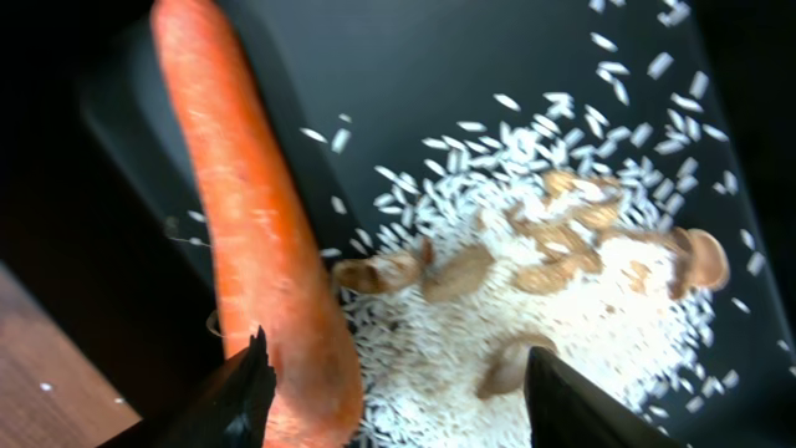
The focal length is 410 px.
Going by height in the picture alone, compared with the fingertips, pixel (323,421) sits lower.
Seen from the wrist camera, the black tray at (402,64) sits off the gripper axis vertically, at 0.063 metres up.
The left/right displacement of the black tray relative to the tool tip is 0.002 metres to the right.
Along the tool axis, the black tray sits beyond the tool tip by 0.052 metres.
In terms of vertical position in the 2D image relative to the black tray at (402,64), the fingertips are further down.
